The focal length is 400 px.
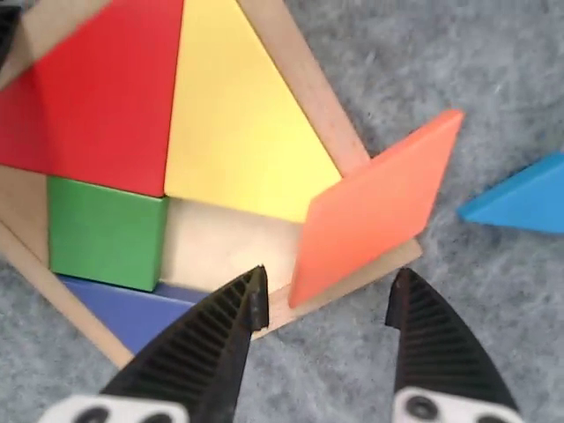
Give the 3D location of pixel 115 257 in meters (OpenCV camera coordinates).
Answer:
(-0.067, 0.018, 0.153)

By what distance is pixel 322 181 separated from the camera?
0.457 ft

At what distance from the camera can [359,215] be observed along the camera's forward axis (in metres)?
0.140

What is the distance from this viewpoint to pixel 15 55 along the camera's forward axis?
0.408 feet

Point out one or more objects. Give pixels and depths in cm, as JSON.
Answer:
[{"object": "yellow triangle", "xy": [239, 115], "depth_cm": 13.1}, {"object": "orange parallelogram", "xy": [369, 206], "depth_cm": 13.9}, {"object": "green square", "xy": [101, 229], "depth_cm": 14.8}, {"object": "light blue triangle", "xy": [520, 193], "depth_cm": 13.6}]

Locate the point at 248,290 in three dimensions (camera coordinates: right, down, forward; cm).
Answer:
(-1.3, 2.3, 11.9)

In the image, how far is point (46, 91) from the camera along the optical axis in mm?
129

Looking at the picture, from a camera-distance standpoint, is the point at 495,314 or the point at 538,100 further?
the point at 495,314

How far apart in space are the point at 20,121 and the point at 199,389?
109 mm

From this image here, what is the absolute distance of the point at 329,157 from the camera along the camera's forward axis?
0.136 metres

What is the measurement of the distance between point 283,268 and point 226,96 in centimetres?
6.9

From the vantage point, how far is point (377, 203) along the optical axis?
0.453 feet

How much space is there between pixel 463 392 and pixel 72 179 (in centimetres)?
13.5

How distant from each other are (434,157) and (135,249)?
0.371 ft

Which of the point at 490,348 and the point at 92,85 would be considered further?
the point at 490,348

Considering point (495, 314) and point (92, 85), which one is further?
point (495, 314)

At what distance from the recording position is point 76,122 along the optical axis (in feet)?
0.435

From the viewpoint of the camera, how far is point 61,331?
16.7 cm
